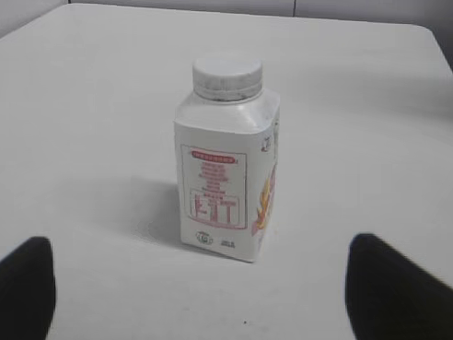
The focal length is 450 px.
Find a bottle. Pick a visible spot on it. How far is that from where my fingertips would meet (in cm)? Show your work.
Where the fingertips would meet: pixel (201, 259), depth ≈ 12.0 cm
Bottle: pixel (226, 181), depth ≈ 29.1 cm
Forward = object depth − fingertip depth = 29.1 − 12.0 = 17.1 cm
Right of the fingertips ≈ 1.9 cm
Down from the fingertips ≈ -0.4 cm
Distance = √(forward² + right² + down²) = √(17.1² + 1.9² + (-0.4)²) = 17.2 cm
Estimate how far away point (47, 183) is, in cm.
38.1
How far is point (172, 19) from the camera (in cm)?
75.5
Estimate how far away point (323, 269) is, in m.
0.31
